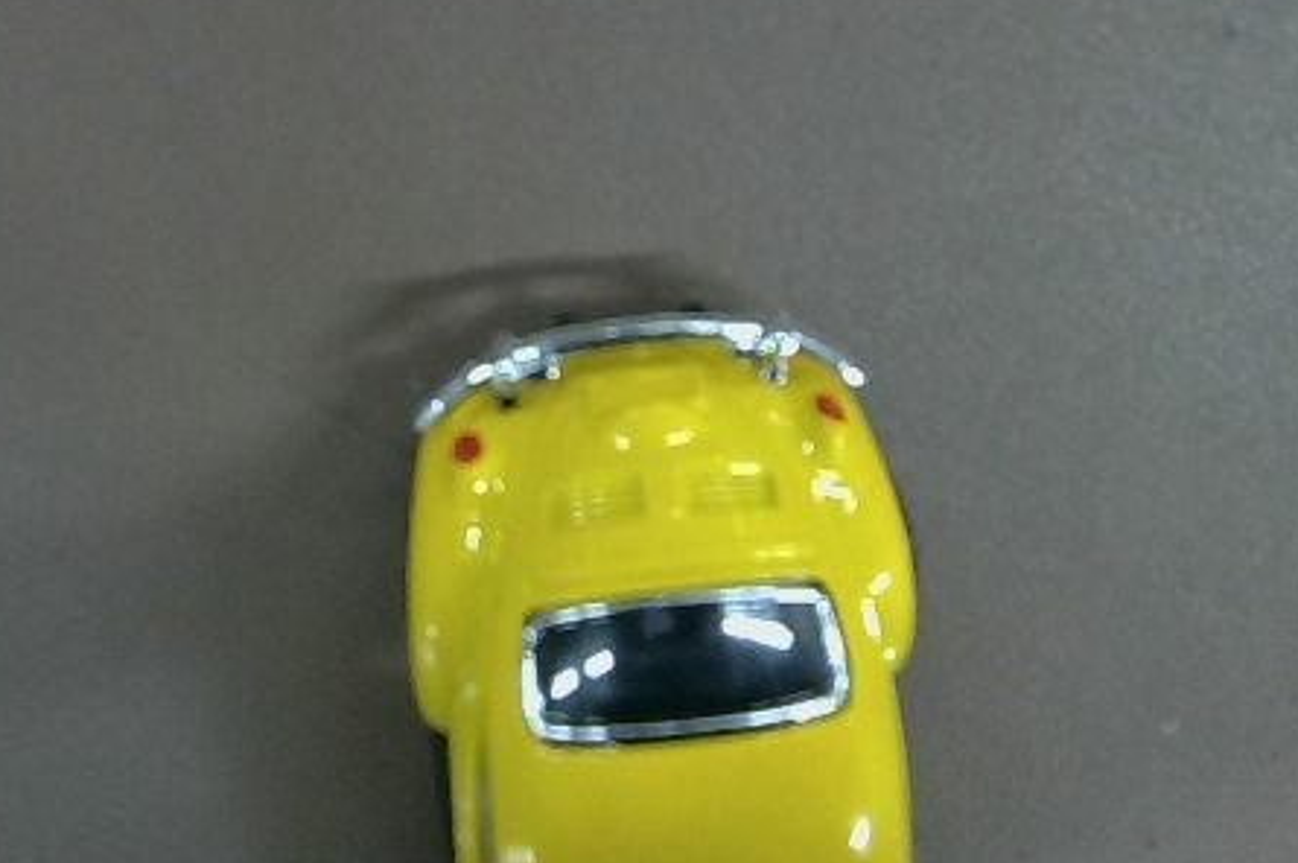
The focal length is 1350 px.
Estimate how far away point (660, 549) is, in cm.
11.0
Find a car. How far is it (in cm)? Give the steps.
Pixel: (663, 593)
Edge pixels: (409, 654), (911, 646)
Span in the image = √((911 − 409)² + (654 − 646)²) = 502 px
Actual span ≈ 4.3 cm
Depth = focal length × actual span / span in the image = 1350 × 4.3 / 502 = 11.6 cm
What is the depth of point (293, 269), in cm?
13.1
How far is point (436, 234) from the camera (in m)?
0.13
